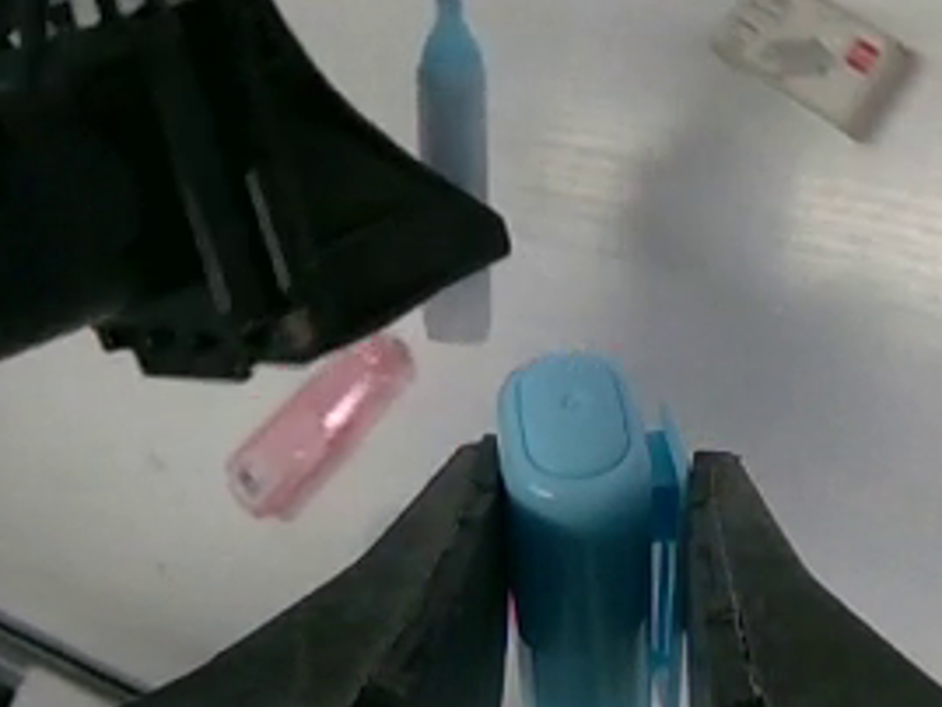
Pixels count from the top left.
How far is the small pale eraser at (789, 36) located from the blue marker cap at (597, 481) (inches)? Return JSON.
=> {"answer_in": 12.3}
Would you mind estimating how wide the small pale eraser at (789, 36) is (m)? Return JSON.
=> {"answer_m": 0.029}
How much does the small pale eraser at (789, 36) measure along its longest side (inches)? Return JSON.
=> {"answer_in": 2.2}
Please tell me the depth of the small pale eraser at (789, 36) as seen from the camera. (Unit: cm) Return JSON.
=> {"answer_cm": 41.8}
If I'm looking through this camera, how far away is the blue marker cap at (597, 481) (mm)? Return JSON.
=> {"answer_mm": 126}
